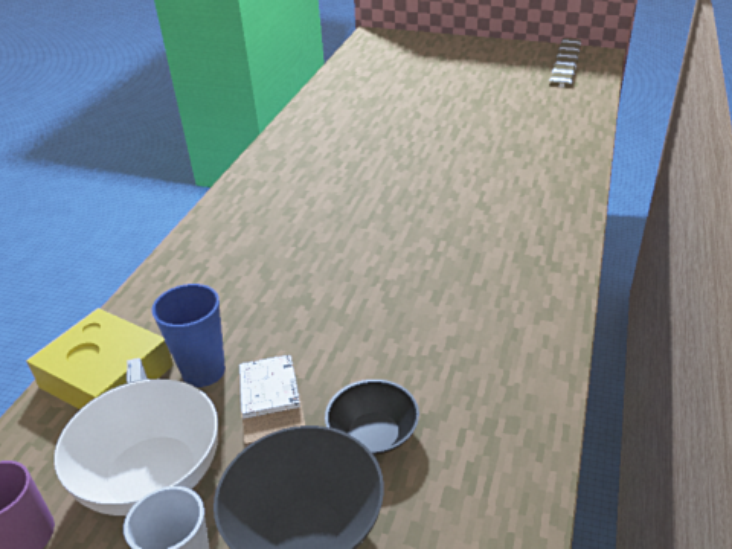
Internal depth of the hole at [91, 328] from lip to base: 0.4 cm
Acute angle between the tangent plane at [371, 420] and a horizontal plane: 2°
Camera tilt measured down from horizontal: 38°
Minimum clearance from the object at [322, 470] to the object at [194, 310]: 16.1 cm
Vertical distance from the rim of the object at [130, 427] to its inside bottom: 5.9 cm
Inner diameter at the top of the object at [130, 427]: 16.1 cm
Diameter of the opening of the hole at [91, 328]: 2.3 cm
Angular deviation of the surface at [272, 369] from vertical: 71°
